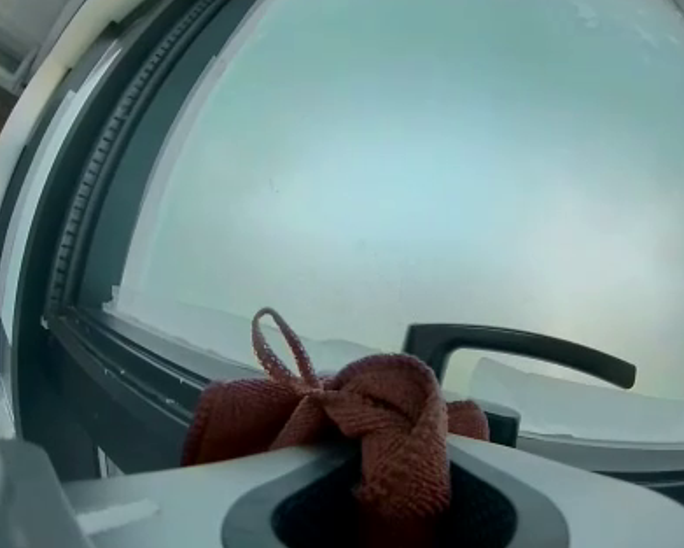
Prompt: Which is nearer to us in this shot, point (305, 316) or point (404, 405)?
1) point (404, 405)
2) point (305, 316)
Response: 1

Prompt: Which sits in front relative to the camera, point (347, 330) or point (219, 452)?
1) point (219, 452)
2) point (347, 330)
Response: 1

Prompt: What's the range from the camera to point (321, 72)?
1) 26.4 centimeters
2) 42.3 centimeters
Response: 1

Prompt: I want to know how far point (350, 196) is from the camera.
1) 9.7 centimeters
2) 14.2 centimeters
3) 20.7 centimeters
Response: 3

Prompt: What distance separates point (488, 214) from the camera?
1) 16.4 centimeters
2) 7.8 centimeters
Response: 1

